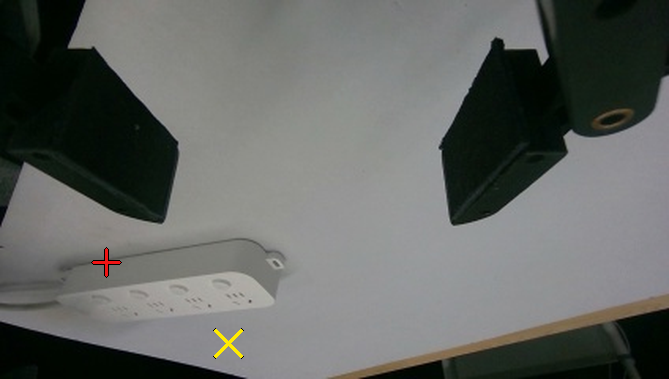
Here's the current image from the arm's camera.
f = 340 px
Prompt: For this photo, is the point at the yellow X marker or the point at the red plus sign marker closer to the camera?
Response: the point at the red plus sign marker

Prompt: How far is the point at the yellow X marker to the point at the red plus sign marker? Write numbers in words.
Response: twenty-six centimetres

